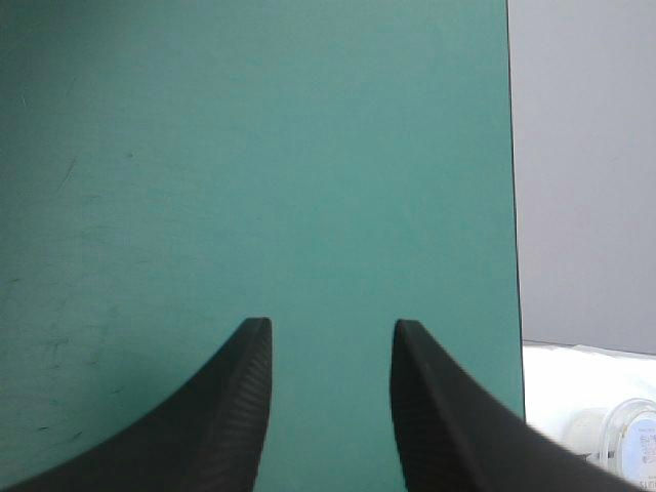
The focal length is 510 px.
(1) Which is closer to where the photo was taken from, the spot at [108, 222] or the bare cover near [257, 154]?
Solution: the spot at [108, 222]
